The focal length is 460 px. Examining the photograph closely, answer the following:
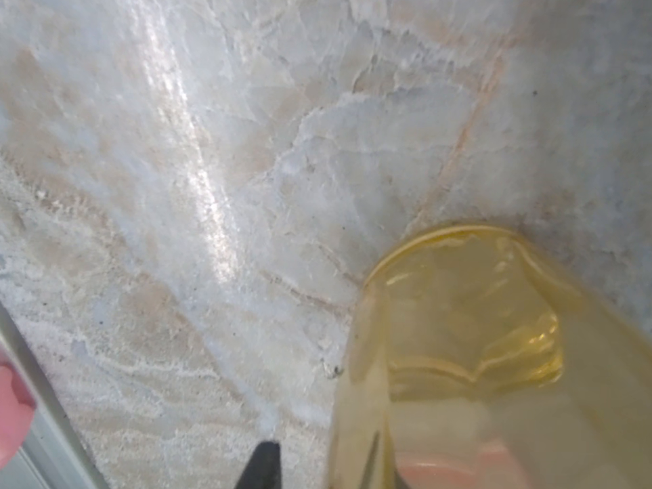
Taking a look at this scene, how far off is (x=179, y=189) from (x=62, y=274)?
4.7 centimetres

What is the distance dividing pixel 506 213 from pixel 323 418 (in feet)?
0.299

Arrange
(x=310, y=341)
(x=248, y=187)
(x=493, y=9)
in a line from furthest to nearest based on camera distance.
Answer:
(x=310, y=341) → (x=248, y=187) → (x=493, y=9)

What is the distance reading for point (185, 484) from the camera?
0.602 feet

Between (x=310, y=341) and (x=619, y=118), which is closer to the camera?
(x=619, y=118)

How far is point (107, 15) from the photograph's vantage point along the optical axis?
10.3cm

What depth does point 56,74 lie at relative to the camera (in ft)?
0.361

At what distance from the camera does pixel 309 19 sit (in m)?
0.103

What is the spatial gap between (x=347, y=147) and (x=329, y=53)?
0.074 ft

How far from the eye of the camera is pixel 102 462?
0.179 metres

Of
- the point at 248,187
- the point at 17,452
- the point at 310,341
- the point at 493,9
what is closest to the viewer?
the point at 493,9

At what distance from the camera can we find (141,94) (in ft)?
0.367

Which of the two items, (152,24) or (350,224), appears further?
(350,224)

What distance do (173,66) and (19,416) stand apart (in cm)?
12.3

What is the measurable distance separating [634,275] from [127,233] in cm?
14.8

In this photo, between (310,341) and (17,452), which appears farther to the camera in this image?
(17,452)

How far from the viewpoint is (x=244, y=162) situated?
0.120m

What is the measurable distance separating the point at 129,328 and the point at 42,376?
41 mm

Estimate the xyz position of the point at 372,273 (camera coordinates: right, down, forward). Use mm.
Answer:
(14, 8, 136)

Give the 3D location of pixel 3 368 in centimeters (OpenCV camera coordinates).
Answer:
(-10.7, 3.8, 15.5)

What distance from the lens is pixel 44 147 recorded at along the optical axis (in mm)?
119

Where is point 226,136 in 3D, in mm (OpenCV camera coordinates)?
(-26, -27, 117)

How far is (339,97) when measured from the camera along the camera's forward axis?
0.364ft
